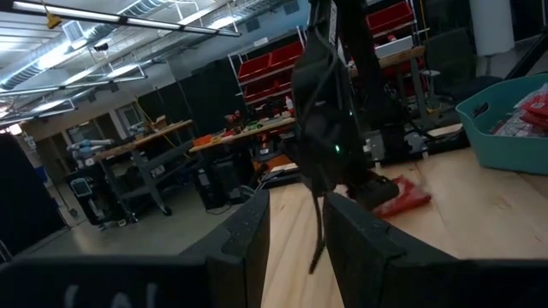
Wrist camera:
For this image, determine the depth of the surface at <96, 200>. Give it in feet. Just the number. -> 12
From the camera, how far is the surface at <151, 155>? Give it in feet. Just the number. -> 13
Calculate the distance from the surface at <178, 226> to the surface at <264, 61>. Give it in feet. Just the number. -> 8
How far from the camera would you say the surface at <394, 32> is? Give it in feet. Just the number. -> 11
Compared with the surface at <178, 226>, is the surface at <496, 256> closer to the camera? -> Yes.
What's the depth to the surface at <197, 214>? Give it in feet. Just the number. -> 10
